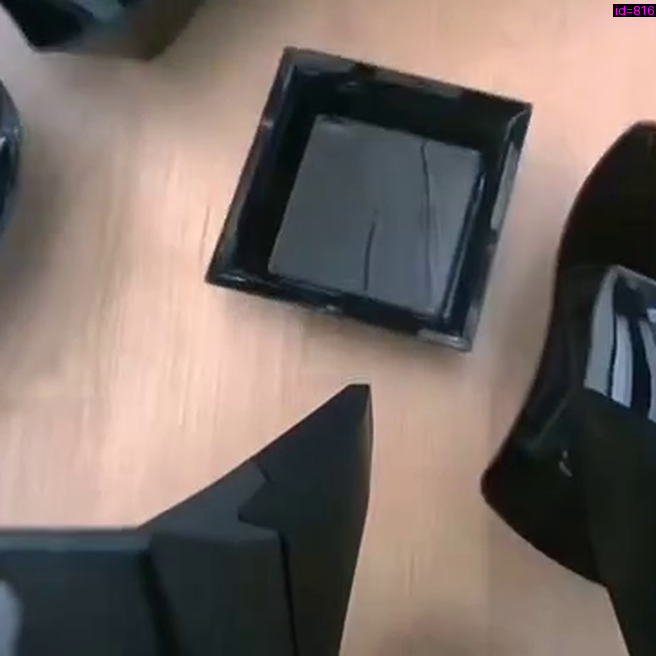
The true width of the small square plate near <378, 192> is 0.063 m.
